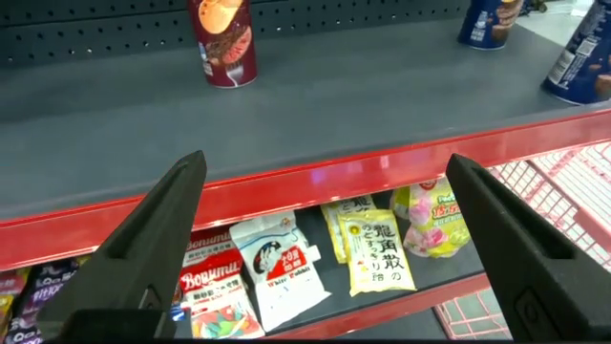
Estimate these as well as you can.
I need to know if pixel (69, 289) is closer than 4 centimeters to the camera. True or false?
False.
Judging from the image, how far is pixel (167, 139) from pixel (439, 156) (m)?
0.270 meters.
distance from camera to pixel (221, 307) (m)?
0.578 meters.
